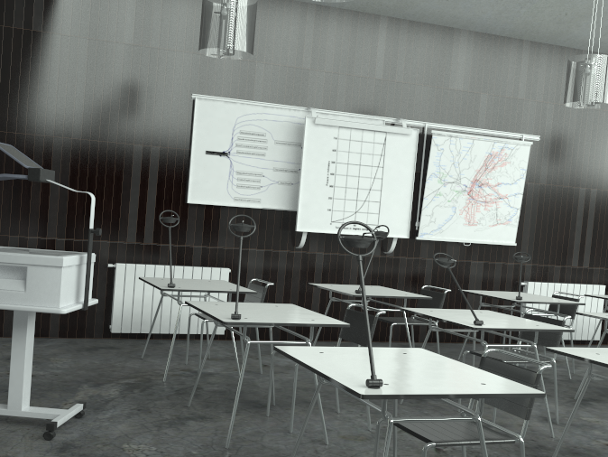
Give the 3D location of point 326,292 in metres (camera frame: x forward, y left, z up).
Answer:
(7.89, -0.22, -0.63)

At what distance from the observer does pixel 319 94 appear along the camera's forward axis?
7.79m

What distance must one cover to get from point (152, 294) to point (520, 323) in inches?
141

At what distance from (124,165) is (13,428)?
11.2 ft

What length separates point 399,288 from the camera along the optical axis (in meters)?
8.18

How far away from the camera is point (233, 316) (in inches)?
161

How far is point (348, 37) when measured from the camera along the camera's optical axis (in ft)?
25.9

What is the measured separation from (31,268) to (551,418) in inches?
135

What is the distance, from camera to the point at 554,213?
8.82 metres

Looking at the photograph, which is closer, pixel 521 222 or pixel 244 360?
pixel 244 360

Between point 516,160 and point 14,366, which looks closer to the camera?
point 14,366

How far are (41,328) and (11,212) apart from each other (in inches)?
40.8

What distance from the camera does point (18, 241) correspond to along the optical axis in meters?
6.82

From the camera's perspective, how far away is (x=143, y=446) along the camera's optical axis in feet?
13.0

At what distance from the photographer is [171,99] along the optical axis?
286 inches

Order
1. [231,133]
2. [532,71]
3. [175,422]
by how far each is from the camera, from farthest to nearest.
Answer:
[532,71], [231,133], [175,422]

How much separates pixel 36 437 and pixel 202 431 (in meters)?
0.87

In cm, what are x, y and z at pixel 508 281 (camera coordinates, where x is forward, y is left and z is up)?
(865, -220, -57)

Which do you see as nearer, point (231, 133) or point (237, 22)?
point (237, 22)

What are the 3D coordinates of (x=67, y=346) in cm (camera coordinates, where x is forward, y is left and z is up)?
(662, 198, -98)

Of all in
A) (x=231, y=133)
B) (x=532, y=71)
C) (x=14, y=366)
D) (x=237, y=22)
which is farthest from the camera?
(x=532, y=71)

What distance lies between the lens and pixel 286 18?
25.2 feet

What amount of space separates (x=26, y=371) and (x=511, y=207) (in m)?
5.73
